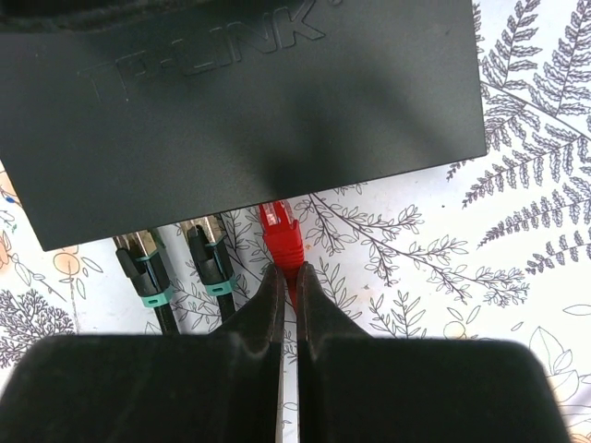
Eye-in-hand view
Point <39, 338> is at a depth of 18 cm.
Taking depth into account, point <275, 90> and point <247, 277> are 8 cm apart.
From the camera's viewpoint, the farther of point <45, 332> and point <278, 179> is point <45, 332>.
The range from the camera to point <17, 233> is 16 cm.
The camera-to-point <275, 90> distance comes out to 11 cm.
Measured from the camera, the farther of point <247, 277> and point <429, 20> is point <247, 277>.
